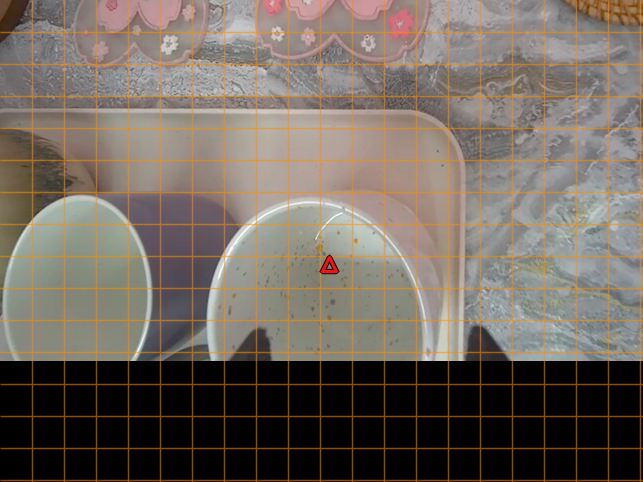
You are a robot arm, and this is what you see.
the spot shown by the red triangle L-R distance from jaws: 1.9 centimetres left
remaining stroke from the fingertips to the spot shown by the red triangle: 11.3 centimetres
